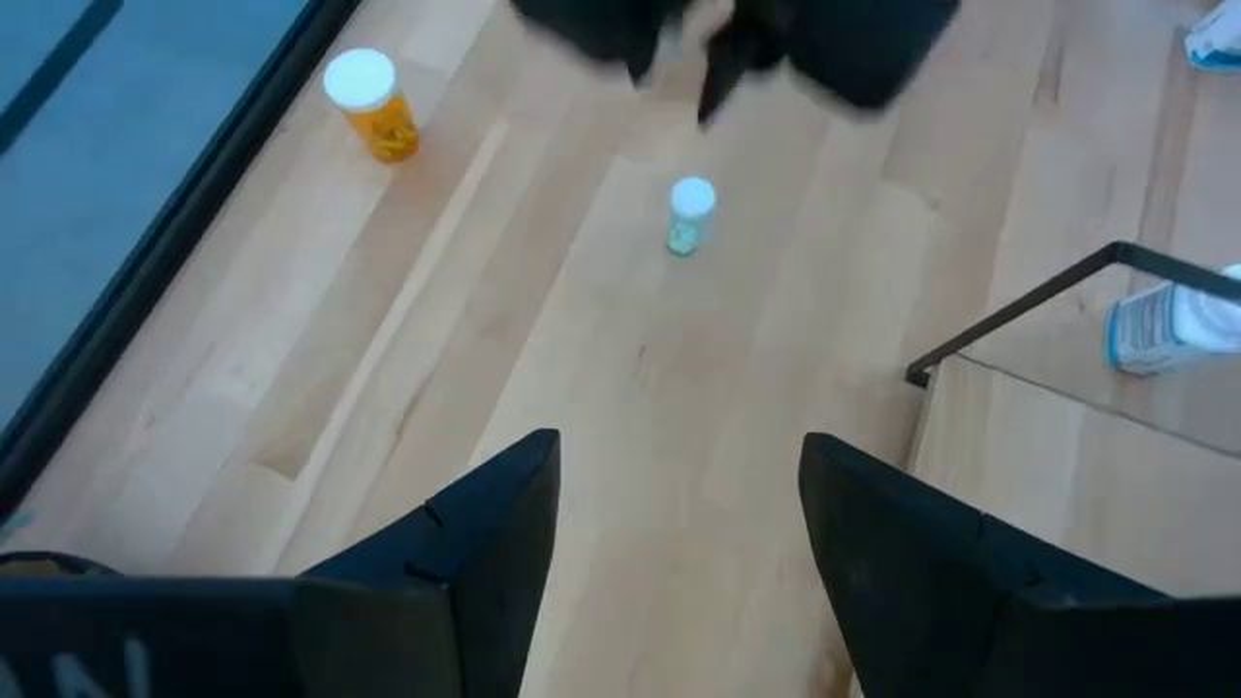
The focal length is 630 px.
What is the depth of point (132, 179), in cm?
145.4
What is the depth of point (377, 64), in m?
0.403
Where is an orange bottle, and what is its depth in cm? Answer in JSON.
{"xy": [359, 76], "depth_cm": 40.0}
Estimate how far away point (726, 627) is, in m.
0.370
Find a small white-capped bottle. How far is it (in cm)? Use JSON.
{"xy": [1174, 326], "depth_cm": 37.5}
